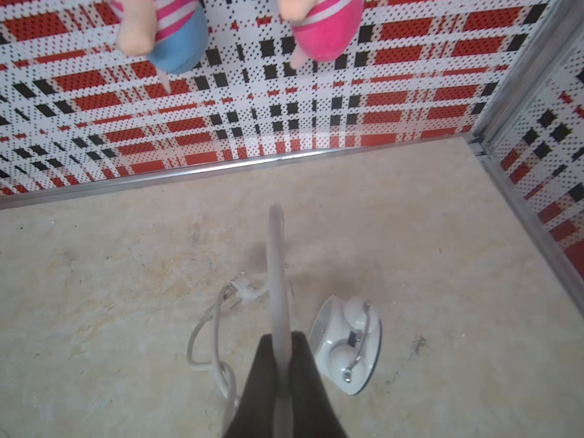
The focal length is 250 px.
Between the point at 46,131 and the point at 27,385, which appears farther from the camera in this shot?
the point at 46,131

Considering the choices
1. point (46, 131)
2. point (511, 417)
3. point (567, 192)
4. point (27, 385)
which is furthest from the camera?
point (46, 131)

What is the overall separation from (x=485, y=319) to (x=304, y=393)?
1.166ft

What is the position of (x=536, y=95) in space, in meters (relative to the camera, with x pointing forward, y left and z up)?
(0.407, -0.389, 0.184)

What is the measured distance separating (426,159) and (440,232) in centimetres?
14.1

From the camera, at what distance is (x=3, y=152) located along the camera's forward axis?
0.43 m

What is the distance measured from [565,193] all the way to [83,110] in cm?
77.2

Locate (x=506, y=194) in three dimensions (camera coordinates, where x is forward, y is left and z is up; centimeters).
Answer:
(44.4, -37.3, 3.9)

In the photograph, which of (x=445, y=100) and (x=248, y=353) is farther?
(x=445, y=100)

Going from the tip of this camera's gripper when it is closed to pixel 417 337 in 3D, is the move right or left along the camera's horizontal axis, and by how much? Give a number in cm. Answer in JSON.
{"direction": "right", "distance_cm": 15.9}

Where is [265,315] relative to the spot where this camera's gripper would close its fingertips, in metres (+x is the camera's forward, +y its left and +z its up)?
(0.241, 0.034, -0.074)

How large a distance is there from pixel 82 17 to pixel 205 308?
0.39m

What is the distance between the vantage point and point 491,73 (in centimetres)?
41.4

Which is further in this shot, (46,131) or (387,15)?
(46,131)

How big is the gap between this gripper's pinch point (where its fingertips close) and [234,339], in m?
0.26

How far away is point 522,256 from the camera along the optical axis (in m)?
0.36

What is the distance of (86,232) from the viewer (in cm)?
42.1

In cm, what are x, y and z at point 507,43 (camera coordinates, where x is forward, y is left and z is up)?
(37.9, -32.3, 24.6)

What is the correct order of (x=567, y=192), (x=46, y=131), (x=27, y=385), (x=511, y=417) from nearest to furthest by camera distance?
(x=511, y=417) < (x=27, y=385) < (x=567, y=192) < (x=46, y=131)

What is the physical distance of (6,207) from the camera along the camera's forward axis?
467 millimetres

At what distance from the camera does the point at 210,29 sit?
0.33 meters

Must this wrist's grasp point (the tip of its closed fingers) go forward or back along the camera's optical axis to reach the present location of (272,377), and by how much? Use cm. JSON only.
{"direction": "back", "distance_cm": 2.2}

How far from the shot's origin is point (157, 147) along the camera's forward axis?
476 millimetres

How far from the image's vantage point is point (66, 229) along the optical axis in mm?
427

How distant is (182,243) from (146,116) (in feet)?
0.72

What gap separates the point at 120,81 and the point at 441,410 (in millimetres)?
586

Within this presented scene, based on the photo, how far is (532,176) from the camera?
43.2 centimetres
